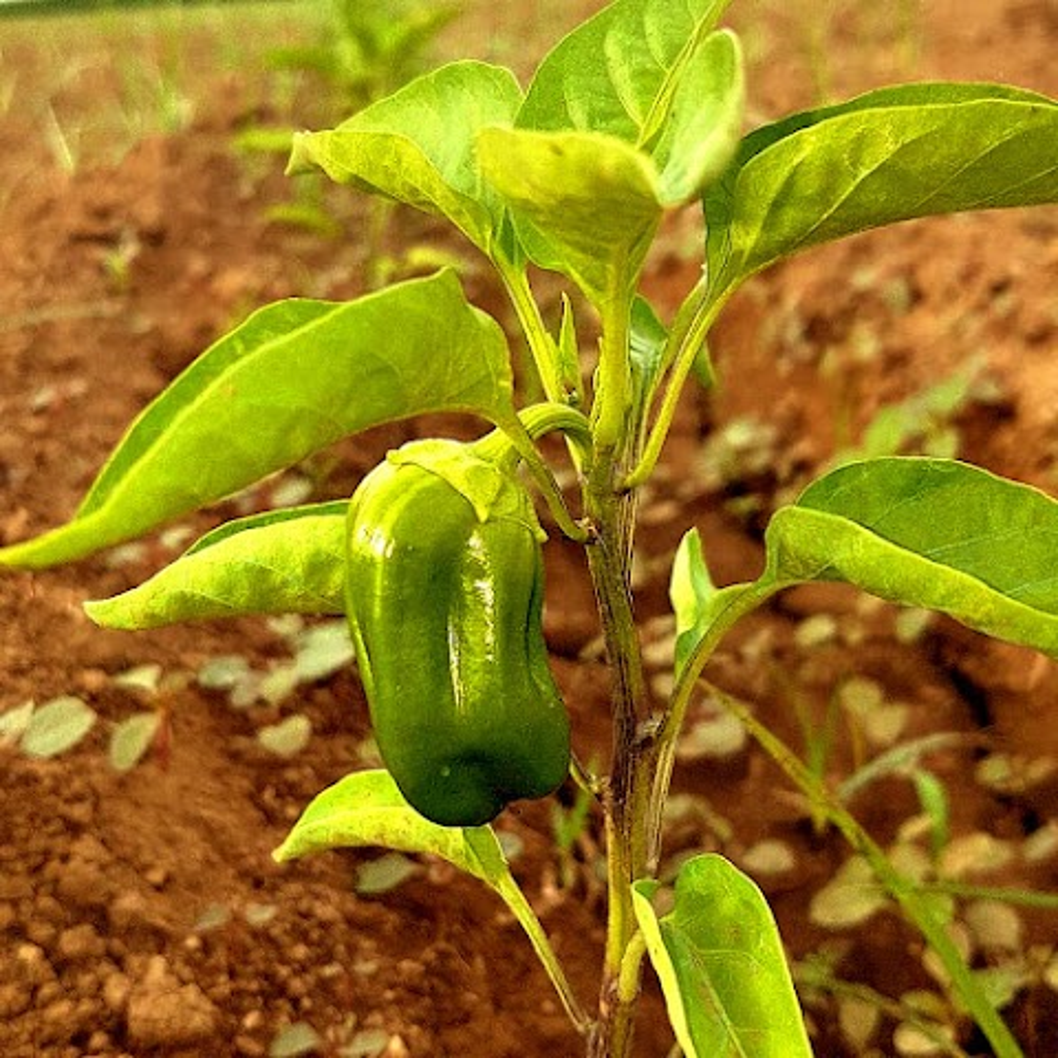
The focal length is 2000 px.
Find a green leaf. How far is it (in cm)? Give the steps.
Position in the image: (415, 834)
Opposite edges: (320, 794), (585, 1019)
Size in the image = √((585 − 320)² + (1019 − 794)²) = 348 px
Real size ≈ 8.5 cm
Depth = focal length × real size ÷ size in the image = 2000 × 8.5 ÷ 348 = 48.9 cm
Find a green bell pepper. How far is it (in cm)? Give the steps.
Position in the image: (452, 633)
Opposite edges: (422, 444), (483, 823)
Size in the image = √((483 − 422)² + (823 − 444)²) = 384 px
Real size ≈ 7.8 cm
Depth = focal length × real size ÷ size in the image = 2000 × 7.8 ÷ 384 = 40.6 cm
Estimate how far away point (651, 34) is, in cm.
41.7
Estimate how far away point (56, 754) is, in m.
0.582
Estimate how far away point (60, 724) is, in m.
0.583
